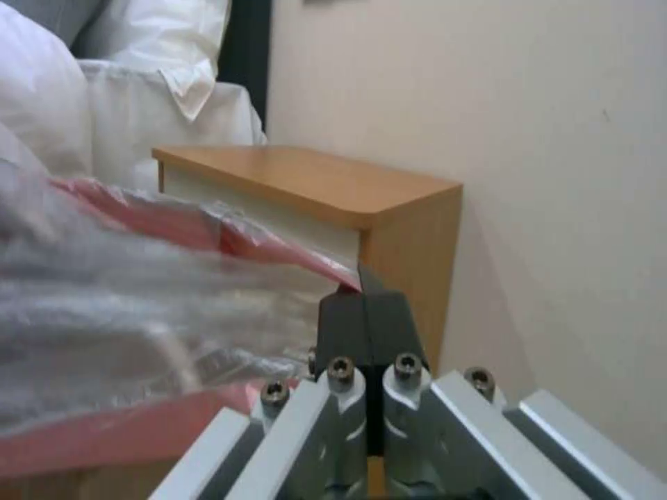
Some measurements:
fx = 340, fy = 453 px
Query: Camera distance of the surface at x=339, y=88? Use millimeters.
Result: ~708 millimeters
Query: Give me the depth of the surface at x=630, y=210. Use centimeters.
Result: ~46 centimeters
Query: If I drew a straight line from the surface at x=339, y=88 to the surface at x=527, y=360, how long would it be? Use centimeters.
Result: ~52 centimeters
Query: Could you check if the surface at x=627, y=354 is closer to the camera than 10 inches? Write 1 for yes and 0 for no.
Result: 0
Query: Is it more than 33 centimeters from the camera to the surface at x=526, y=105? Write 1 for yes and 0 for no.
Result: 1
